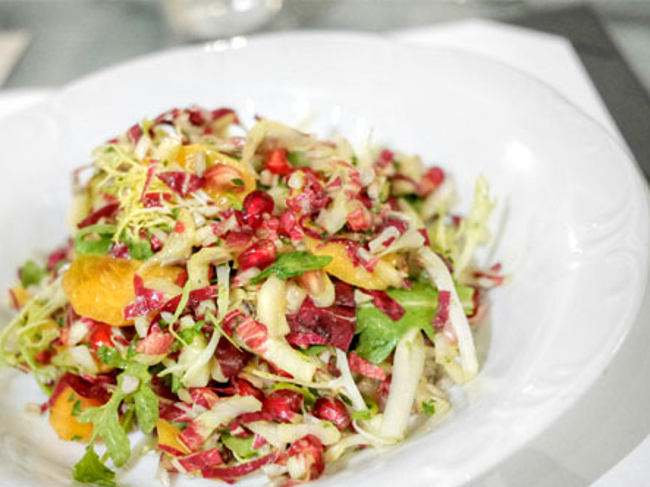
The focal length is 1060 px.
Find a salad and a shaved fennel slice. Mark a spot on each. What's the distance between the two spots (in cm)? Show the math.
Salad: at (247, 301), depth ≈ 32.3 cm
Shaved fennel slice: at (452, 311), depth ≈ 32.6 cm
Offset across the image ≈ 6.4 cm
Depth offset = 32.6 − 32.3 = 0.3 cm
Distance = √(offset across the image² + depth offset²) = √(6.4² + 0.3²) = 6.4 cm
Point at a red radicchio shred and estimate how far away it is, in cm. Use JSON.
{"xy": [236, 470], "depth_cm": 31.5}
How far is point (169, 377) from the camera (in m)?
0.334
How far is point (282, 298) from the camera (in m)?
0.319
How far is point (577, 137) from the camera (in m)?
0.342
